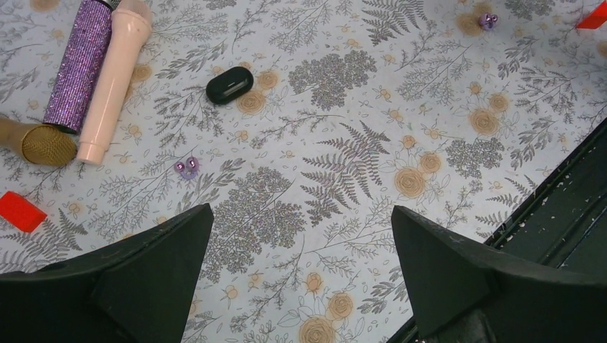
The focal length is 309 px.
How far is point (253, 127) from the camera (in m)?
0.409
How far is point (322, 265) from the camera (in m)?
0.358
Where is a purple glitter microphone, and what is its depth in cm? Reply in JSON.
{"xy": [78, 64], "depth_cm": 38.4}
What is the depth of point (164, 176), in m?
0.383
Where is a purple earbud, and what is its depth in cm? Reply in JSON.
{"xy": [190, 165], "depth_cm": 38.0}
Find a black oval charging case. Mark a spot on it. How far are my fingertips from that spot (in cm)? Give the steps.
Where the fingertips would meet: pixel (300, 213), depth: about 14.9 cm
Black oval charging case: pixel (229, 85), depth: about 40.1 cm
Forward = object depth - fingertip depth = 40.1 - 14.9 = 25.2 cm
Right of the fingertips: about -9.6 cm
Down from the fingertips: about -13.6 cm
Straight-line distance = sqrt(forward^2 + right^2 + down^2) = sqrt(25.2^2 + (-9.6)^2 + (-13.6)^2) = 30.2 cm
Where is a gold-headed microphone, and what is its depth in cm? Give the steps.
Location: (46, 145)
Opposite edges: (33, 163), (40, 123)
Apparent span = sqrt((40 - 33)^2 + (163 - 123)^2) = 41 px
Physical span: about 4.6 cm
Depth = focal length * physical span / apparent span = 309 * 4.6 / 41 = 34.7 cm
